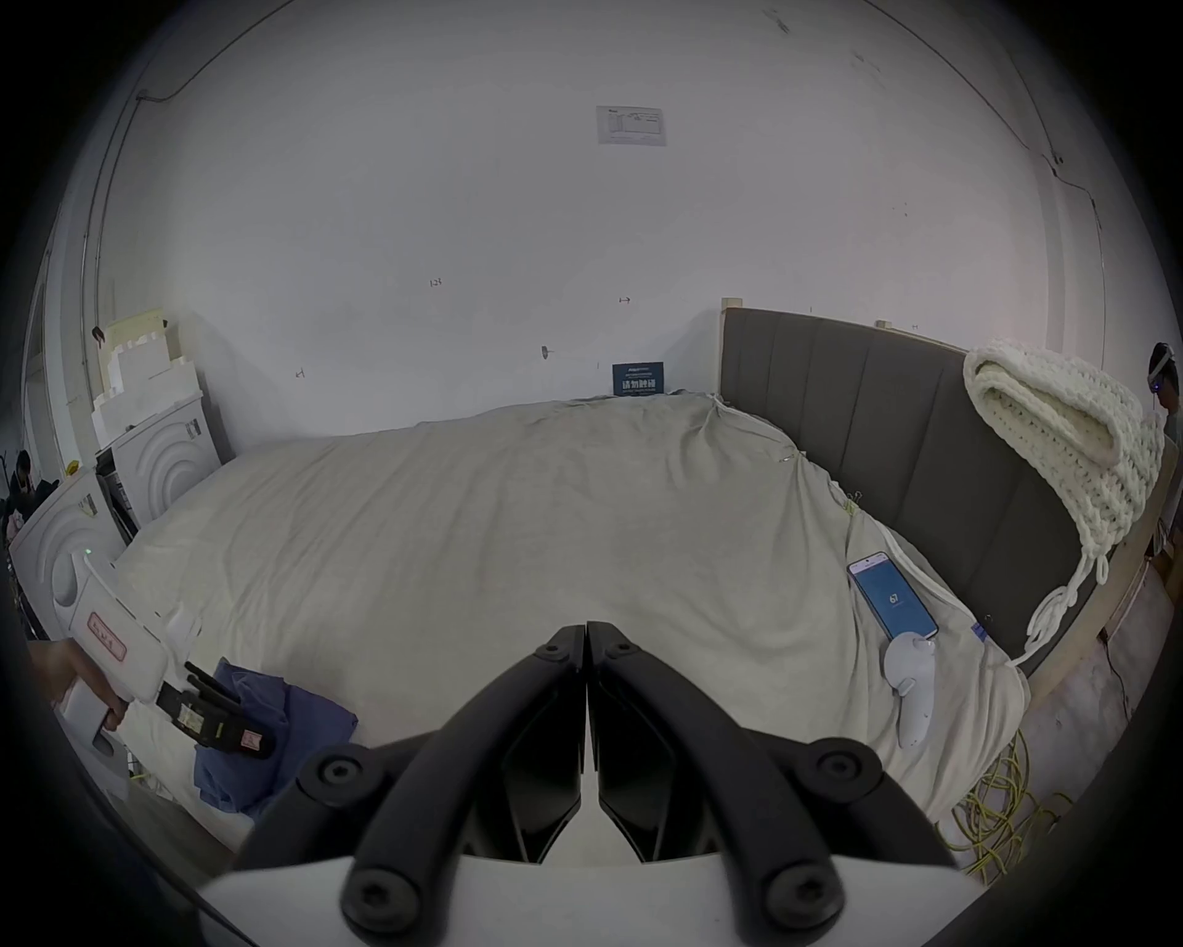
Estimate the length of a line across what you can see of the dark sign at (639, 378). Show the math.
Physical size ≈ 17.5 cm
Edges: (613, 379), (663, 378)
Apparent size = √((663 − 613)² + (379 − 378)²) = 50 px
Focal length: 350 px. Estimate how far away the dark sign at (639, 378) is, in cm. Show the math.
Distance from the camera = focal length × physical size / apparent size = 350 × 17.5 / 50 = 122.5 cm
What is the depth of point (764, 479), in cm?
58.8
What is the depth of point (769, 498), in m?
0.537
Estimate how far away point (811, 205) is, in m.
0.882
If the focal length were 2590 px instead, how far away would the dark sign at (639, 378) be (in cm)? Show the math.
Distance from the camera = focal length × physical size / apparent size = 2590 × 17.5 / 50 = 906.5 cm
